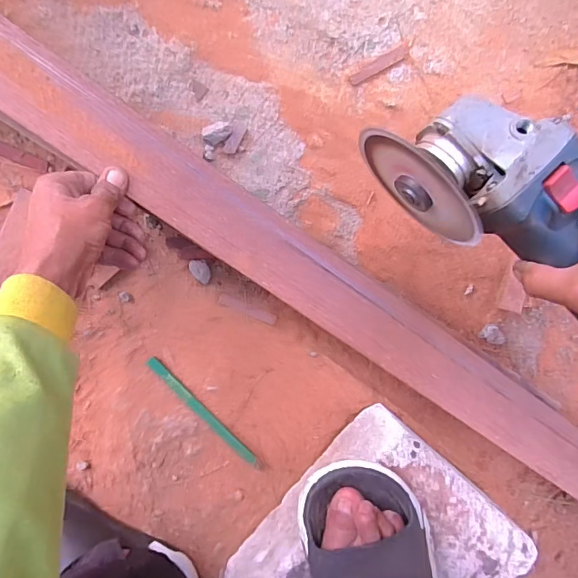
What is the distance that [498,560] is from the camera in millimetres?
416

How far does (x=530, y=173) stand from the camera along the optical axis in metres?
0.26

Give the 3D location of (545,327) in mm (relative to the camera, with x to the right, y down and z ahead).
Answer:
(301, 45, 517)

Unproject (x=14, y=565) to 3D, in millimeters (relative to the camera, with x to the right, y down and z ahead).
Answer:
(-128, 129, 205)

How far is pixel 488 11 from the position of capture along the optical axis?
1.529ft

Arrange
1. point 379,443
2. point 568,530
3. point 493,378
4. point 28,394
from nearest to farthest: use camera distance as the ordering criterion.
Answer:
point 28,394, point 379,443, point 493,378, point 568,530

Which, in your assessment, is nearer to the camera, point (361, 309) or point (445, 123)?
point (445, 123)

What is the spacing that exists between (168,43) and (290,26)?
0.12 m

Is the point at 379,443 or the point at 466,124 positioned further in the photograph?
the point at 379,443

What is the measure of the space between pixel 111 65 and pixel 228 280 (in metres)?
0.24

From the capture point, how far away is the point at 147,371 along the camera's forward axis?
48.0cm

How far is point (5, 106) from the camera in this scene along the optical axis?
36.3 cm

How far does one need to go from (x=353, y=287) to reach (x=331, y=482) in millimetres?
173

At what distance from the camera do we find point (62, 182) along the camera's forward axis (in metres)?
0.34

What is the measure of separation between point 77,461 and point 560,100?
2.161ft

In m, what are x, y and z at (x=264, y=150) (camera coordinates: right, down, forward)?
(-0.026, -0.146, 0.462)

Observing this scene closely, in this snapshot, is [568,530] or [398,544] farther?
[568,530]

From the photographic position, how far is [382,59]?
0.45 metres

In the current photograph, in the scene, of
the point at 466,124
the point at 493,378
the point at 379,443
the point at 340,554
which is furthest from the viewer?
the point at 493,378

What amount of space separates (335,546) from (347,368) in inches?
6.91

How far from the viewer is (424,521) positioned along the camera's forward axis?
1.266ft

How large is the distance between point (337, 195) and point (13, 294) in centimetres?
31.5

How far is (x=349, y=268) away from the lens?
0.42m
